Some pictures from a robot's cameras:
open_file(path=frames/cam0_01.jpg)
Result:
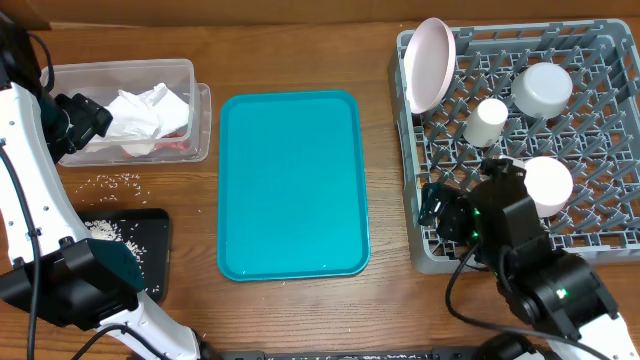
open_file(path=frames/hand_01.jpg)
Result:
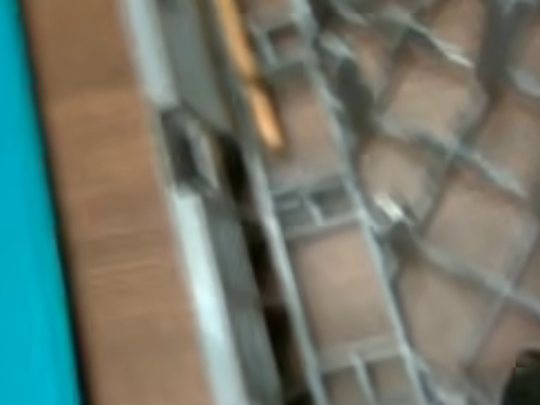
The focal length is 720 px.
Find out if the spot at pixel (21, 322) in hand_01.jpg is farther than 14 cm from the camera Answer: Yep.
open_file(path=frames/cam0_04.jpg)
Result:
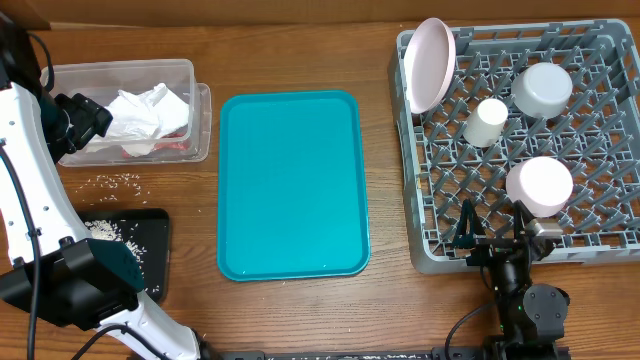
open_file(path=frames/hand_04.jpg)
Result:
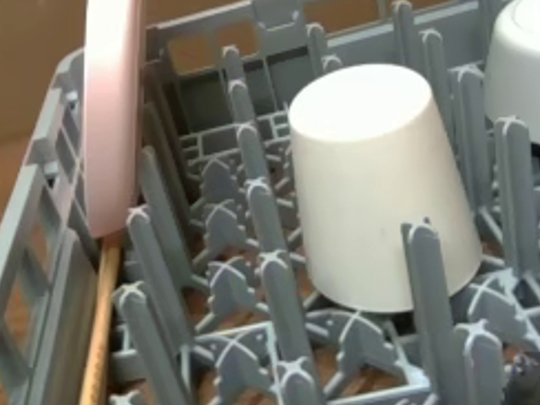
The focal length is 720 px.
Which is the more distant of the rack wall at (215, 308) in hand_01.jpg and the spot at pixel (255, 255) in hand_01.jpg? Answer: The spot at pixel (255, 255) in hand_01.jpg.
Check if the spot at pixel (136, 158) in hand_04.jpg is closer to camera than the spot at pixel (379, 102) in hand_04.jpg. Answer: Nope.
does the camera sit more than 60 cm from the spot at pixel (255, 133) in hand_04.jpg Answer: Nope.
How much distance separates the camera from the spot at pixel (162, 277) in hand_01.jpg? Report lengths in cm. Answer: 32.0 cm.
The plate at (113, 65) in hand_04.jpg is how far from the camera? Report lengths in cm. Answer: 31.0 cm.
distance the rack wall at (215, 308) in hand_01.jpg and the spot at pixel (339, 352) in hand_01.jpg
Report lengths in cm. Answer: 9.3 cm.
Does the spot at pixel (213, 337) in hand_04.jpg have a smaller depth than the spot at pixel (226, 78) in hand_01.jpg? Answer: Nope.
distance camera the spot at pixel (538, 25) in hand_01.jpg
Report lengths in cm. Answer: 30.2 cm.
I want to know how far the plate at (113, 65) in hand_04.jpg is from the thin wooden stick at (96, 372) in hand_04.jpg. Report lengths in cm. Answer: 13.5 cm.
